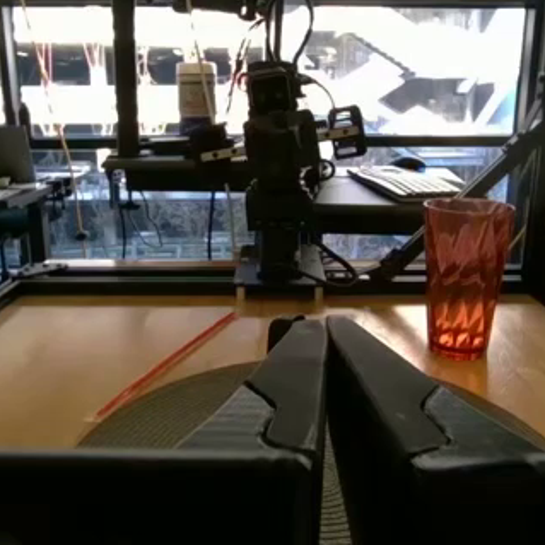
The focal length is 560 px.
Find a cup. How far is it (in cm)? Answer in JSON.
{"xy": [467, 222], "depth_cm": 55.8}
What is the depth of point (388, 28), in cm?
312.7
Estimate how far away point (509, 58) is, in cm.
314.4
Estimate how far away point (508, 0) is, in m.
3.05
